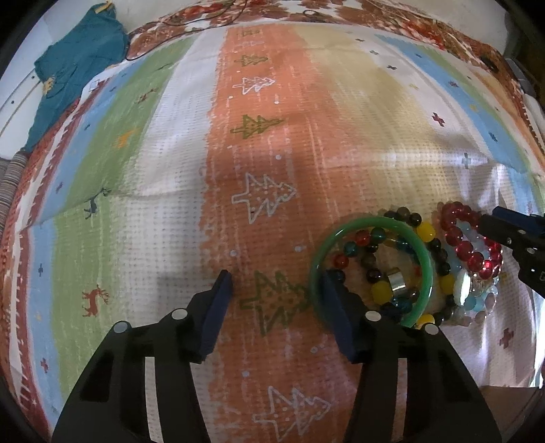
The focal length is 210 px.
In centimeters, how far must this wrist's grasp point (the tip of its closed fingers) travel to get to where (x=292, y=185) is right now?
6.1

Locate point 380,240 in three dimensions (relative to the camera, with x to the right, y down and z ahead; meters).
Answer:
(0.060, 0.009, 0.109)

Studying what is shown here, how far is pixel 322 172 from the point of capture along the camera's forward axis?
0.135 metres

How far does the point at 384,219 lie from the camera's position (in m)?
0.110

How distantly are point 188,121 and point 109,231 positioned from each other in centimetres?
11.6

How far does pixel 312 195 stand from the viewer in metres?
0.131

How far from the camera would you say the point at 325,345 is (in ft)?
0.316

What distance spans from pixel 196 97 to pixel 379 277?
224 millimetres

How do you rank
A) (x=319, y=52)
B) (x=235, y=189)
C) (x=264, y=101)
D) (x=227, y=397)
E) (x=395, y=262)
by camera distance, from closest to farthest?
(x=227, y=397) < (x=395, y=262) < (x=235, y=189) < (x=264, y=101) < (x=319, y=52)

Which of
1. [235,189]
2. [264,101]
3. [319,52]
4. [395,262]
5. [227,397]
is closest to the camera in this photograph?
[227,397]

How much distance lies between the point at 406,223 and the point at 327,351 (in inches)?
3.61

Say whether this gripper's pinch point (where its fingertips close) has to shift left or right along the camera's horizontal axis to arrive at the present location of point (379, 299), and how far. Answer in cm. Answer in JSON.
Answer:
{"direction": "right", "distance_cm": 5.8}

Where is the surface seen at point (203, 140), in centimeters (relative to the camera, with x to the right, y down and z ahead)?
(-5.8, -6.7, 15.0)

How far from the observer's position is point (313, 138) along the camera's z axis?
14.5 centimetres

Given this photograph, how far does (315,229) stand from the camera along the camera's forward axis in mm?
123

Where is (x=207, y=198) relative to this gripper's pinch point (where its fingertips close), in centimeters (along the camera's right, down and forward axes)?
(-4.4, -5.2, 0.1)

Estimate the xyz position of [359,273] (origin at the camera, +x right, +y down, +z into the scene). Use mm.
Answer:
(48, 28, 112)

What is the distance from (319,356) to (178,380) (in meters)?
0.076

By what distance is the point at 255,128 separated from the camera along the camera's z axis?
153mm

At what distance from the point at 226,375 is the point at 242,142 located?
153 millimetres

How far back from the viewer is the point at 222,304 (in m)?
0.095

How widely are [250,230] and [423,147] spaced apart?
15.6 centimetres

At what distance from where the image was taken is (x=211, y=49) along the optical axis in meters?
0.225

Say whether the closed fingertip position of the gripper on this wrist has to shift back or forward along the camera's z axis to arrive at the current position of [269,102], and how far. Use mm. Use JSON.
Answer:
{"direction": "forward", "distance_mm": 35}

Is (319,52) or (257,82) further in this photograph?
(319,52)

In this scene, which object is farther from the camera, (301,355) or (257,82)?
(257,82)
